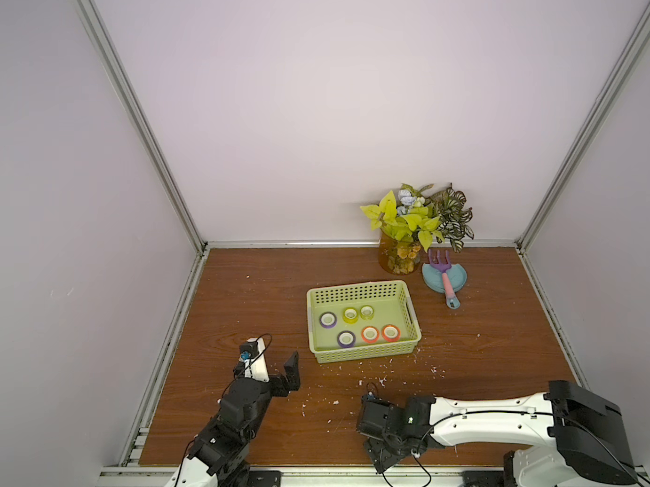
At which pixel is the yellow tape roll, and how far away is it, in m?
(350, 314), 1.033 m
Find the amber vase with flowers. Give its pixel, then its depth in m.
(407, 220), 0.935 m
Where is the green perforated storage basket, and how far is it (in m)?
(345, 323), 1.020 m
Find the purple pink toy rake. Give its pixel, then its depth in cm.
(444, 265), 116.6 cm
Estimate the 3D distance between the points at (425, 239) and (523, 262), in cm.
50.4
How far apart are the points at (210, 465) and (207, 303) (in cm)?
60.8
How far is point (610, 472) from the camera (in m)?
0.42
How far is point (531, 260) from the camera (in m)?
1.25
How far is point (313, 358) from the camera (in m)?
0.91
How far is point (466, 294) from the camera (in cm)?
109.4
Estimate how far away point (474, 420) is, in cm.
50.6
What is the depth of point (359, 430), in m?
0.63
